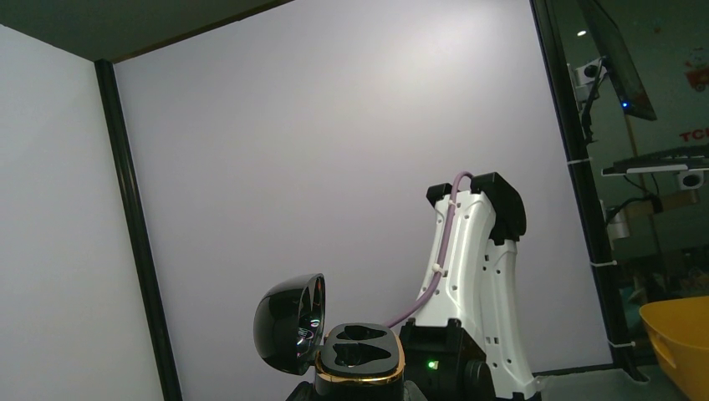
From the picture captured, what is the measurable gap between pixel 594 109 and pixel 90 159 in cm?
107.7

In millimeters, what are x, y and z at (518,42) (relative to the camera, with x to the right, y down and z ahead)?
(326, -326, 730)

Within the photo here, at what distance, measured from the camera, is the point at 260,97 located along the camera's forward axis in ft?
2.786

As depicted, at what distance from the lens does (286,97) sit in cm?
83.6

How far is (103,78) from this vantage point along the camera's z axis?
2.987 ft

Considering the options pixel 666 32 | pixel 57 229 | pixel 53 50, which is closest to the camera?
pixel 57 229

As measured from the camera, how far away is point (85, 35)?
1456 mm

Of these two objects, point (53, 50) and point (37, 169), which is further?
point (53, 50)

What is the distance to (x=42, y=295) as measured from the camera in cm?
66.8

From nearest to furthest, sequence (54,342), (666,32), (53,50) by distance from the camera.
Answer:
(54,342)
(53,50)
(666,32)

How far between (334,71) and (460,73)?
0.899ft

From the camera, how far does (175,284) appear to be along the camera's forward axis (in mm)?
902

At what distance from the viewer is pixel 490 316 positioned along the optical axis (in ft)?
1.475

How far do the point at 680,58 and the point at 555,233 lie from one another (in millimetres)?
2238

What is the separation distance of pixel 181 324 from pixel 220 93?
0.578 meters

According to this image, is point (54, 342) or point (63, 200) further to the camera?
point (63, 200)

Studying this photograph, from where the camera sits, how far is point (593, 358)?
2.358 ft

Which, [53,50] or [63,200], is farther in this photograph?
[53,50]

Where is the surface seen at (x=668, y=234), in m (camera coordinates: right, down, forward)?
(2.158, 0.215, 2.495)

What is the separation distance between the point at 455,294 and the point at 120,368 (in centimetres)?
80.4

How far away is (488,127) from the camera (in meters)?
0.747

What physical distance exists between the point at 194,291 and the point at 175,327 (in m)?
0.107

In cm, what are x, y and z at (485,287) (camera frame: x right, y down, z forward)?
(16.2, 10.7, 45.9)
